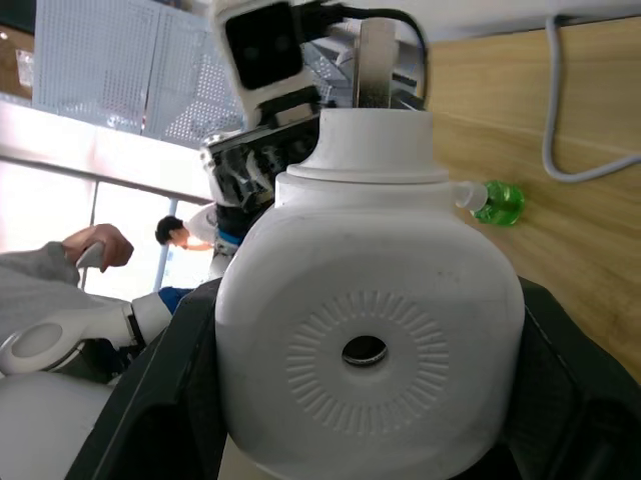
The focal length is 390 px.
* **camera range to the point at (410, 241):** 2.6 in.
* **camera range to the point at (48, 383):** 11.6 in.
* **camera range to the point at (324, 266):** 2.6 in.
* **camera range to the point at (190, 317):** 2.9 in.
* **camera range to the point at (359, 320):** 2.7 in.
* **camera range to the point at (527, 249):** 14.6 in.
